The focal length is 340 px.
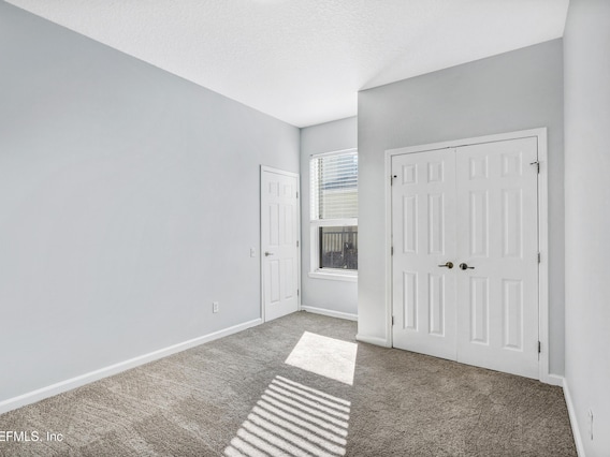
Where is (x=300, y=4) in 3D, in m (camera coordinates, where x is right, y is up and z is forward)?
(-0.04, 1.61, 2.42)

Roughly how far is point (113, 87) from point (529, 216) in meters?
3.81

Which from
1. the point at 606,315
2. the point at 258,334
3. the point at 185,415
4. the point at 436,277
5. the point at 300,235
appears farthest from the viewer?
the point at 300,235

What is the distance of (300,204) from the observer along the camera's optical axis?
17.3 feet

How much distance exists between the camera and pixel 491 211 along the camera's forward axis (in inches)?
123

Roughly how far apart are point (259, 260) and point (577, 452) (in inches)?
137

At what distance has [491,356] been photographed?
3.13m

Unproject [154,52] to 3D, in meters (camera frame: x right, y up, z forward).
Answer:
(-1.38, 1.61, 3.01)

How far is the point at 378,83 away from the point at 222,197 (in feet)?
7.18

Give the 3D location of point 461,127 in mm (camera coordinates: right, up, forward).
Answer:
(1488, 972, 3297)

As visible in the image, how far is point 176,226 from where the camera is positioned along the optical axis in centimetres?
349

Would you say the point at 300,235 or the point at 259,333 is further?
the point at 300,235

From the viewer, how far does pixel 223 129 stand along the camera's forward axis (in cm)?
404

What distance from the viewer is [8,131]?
7.54ft

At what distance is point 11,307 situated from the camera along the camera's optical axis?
231 centimetres

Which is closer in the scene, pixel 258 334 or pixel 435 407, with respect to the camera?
pixel 435 407

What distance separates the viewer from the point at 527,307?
298cm

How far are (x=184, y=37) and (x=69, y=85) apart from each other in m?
1.00

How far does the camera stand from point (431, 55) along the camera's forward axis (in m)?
3.13

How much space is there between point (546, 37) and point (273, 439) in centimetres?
369

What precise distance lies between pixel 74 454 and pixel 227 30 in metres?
3.10

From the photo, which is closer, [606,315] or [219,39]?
[606,315]

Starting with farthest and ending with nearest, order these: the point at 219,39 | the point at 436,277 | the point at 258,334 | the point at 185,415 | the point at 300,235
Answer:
the point at 300,235, the point at 258,334, the point at 436,277, the point at 219,39, the point at 185,415
